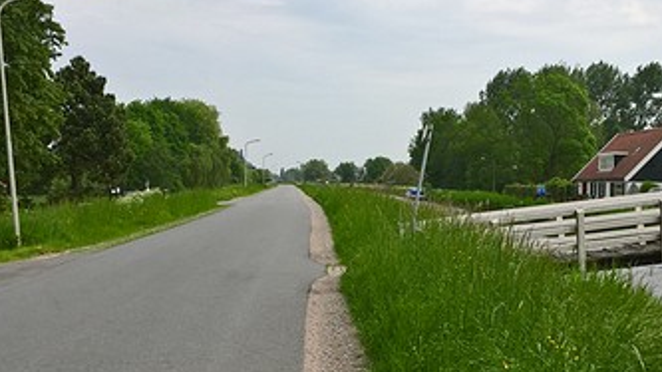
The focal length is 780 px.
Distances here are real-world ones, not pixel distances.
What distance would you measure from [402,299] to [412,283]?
57 cm

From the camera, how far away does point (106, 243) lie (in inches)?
826

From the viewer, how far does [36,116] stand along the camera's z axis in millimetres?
27314

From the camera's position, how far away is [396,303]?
786 cm

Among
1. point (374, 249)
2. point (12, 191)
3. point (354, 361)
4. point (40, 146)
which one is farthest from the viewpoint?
point (40, 146)

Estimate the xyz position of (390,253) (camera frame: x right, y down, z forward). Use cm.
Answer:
(81, 92, 1055)

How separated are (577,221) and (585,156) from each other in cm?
6289

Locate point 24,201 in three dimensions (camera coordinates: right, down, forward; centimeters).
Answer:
(-1547, 83, 3944)

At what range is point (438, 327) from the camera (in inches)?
259

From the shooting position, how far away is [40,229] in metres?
20.5

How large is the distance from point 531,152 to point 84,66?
40032 millimetres

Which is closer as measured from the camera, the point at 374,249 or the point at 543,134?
the point at 374,249

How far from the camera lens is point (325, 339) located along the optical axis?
8.48m

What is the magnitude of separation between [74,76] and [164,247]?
39192mm

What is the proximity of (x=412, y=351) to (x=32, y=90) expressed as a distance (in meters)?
24.9

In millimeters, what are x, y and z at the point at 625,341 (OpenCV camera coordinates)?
(2192, 1157, 5767)

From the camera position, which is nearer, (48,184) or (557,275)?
(557,275)

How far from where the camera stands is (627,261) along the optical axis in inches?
553

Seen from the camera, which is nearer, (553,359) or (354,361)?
(553,359)

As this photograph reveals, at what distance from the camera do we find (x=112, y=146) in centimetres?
5530

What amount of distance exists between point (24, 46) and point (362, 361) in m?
23.0

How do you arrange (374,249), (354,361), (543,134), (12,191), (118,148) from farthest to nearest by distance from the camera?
1. (543,134)
2. (118,148)
3. (12,191)
4. (374,249)
5. (354,361)
